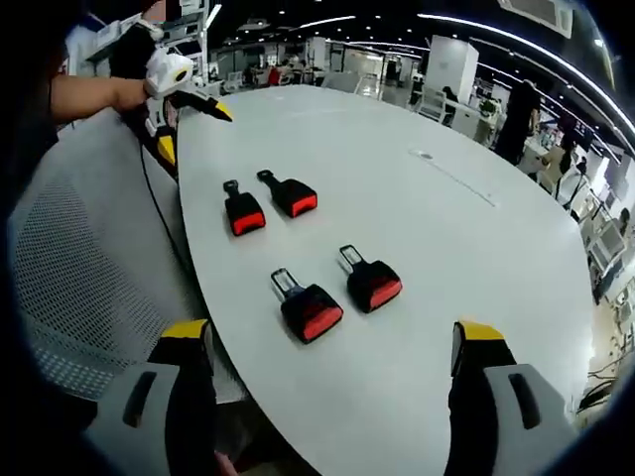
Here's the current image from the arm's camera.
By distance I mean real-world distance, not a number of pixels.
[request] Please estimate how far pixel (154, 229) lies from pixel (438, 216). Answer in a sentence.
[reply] Between pixel (154, 229) and pixel (438, 216), the distance is 50.1 centimeters.
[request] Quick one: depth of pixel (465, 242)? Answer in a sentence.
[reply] The distance from the camera to pixel (465, 242) is 32.3 centimeters.
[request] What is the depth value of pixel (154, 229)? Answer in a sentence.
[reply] In this image, the depth of pixel (154, 229) is roughly 25.2 centimeters.
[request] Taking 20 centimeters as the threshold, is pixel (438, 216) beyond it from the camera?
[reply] Yes.
